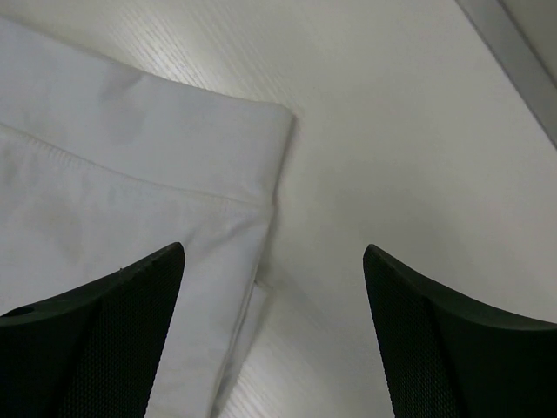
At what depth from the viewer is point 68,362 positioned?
0.233 feet

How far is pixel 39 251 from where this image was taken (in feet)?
0.779

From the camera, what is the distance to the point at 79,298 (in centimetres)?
8.6

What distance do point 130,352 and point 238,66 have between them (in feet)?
0.590

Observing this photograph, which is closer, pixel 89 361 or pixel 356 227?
pixel 89 361

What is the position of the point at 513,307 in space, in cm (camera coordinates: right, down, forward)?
(15.9, 7.1, 23.6)

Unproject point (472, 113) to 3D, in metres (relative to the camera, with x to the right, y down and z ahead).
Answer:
(0.121, -0.061, 0.221)

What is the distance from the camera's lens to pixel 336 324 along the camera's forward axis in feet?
0.788

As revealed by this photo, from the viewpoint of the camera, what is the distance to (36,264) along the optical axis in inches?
9.40

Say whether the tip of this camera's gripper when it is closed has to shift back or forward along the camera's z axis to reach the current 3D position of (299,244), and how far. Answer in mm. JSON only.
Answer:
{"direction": "forward", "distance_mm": 84}

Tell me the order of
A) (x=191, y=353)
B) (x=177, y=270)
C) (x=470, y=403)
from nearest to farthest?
(x=470, y=403) < (x=177, y=270) < (x=191, y=353)

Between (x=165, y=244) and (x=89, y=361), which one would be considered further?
(x=165, y=244)

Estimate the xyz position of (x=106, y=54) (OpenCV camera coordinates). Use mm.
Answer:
(-117, -99, 220)

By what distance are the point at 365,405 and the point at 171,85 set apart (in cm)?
26.2

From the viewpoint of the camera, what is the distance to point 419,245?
0.761ft

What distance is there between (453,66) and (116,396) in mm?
244

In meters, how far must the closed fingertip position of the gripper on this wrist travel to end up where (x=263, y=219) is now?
0.084

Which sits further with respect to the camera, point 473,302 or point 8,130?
point 8,130

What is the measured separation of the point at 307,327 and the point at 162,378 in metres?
0.114

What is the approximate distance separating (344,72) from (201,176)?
0.115 meters

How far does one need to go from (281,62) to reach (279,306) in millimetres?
164

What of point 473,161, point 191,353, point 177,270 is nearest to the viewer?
point 177,270

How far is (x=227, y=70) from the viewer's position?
0.721 feet

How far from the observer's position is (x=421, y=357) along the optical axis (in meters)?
0.085

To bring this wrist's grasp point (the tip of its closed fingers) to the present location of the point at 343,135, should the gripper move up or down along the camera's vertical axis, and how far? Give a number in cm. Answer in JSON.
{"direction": "up", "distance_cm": 6.6}

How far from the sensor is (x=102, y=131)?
22.6 centimetres

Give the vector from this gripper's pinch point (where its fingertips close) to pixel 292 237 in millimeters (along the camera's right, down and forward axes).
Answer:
(10, 2, 84)
